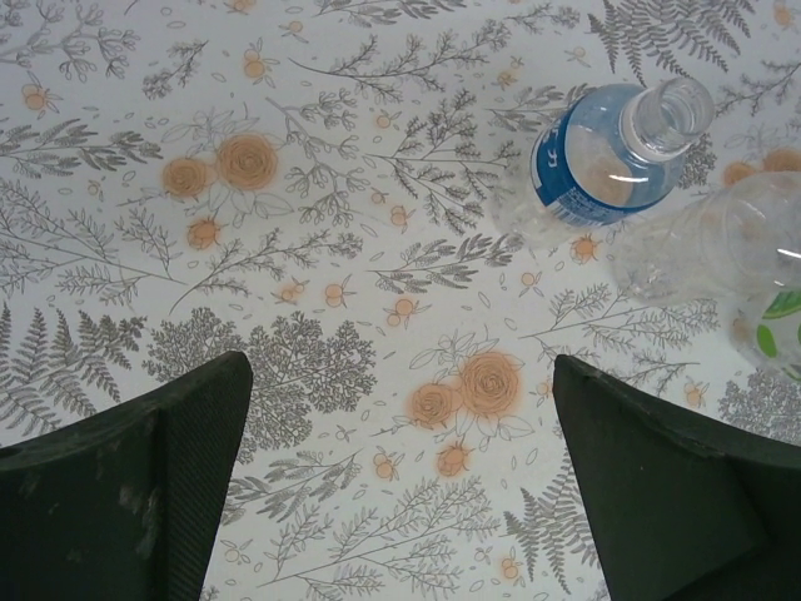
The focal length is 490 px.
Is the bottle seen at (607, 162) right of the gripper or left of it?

Easy: right.

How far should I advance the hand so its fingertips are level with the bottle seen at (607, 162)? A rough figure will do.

I'd say 0.11 m.

